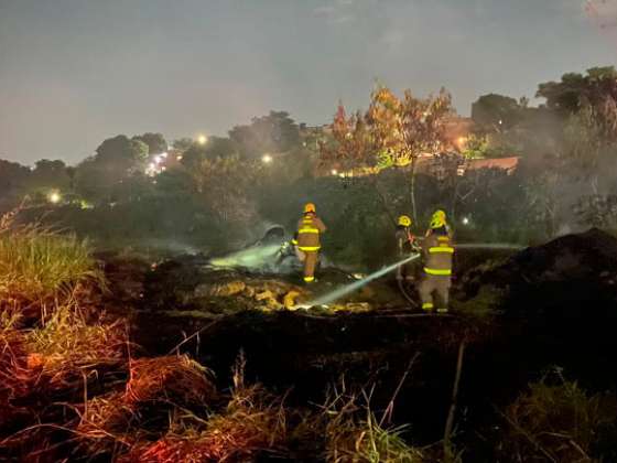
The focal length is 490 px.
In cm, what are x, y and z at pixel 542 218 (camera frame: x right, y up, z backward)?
(805, 44, -1751)

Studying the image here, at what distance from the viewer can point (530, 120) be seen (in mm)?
31533

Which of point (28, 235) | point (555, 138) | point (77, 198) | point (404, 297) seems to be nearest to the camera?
point (28, 235)

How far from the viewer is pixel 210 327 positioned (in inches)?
258

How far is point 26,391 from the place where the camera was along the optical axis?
12.4 ft

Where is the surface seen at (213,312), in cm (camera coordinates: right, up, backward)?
(-162, -138, -816)

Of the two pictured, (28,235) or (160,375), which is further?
(28,235)

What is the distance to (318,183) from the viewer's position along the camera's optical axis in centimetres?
2803

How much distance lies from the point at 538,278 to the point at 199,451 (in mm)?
9728

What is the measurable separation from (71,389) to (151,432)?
3.81 feet

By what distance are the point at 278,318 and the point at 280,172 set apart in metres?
25.7

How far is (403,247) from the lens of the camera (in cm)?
1267

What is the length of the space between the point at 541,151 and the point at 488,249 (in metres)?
12.4

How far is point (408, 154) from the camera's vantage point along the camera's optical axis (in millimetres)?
15194

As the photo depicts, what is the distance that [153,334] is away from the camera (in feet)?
19.6

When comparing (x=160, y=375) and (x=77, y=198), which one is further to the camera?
(x=77, y=198)

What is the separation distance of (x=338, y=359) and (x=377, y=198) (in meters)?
15.2

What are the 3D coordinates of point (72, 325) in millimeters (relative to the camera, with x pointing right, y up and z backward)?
(-2576, -1027, -5113)

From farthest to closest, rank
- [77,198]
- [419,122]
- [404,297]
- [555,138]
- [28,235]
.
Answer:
[77,198]
[555,138]
[419,122]
[404,297]
[28,235]

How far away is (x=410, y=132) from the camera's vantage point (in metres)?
14.9

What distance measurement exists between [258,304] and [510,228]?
11585mm

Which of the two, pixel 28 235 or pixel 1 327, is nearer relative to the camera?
pixel 1 327

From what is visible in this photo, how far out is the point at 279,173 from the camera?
106 ft
